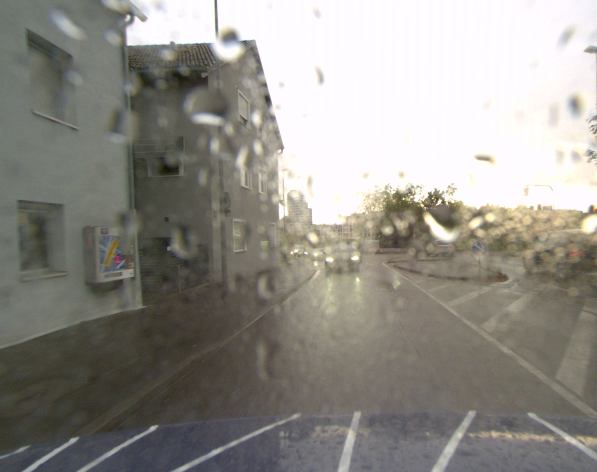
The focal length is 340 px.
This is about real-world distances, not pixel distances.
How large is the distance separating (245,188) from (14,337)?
36.1 ft

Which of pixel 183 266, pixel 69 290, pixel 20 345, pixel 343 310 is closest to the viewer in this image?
pixel 20 345

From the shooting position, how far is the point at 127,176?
7976 mm

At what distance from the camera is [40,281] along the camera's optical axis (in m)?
6.41

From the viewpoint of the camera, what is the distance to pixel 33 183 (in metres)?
6.12

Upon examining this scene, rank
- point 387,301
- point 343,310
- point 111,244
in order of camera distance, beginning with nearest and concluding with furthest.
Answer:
point 111,244, point 343,310, point 387,301

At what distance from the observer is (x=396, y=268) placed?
18.4m

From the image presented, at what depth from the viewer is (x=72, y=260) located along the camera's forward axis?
22.1 feet

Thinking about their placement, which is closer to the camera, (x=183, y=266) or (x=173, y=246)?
(x=183, y=266)

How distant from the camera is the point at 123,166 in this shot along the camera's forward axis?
8002 millimetres

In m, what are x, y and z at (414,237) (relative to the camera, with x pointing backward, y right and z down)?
(-53.40, 19.60, 0.24)

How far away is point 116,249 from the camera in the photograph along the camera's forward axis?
731 cm

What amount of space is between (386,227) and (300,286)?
5345 cm

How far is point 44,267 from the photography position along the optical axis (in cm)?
654

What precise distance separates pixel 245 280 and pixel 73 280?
27.5ft

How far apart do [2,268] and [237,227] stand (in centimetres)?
929

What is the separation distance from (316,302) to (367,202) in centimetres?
6920

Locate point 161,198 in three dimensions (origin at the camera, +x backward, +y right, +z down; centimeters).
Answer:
(-1351, -475, -135)

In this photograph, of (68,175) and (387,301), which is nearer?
(68,175)

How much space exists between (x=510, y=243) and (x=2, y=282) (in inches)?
2078

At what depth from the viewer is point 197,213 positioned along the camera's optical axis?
40.6 feet

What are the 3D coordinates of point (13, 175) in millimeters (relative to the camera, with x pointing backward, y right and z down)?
(-5825, -4028, -866)
